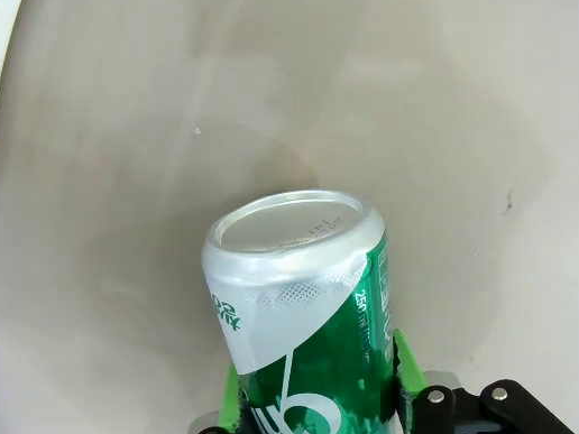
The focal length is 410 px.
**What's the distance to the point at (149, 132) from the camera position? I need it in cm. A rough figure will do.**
13 centimetres.

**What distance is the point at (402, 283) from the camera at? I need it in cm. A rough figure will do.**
15 centimetres.

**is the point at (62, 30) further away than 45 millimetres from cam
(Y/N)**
Y.

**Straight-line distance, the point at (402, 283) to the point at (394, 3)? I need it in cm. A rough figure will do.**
10 centimetres.

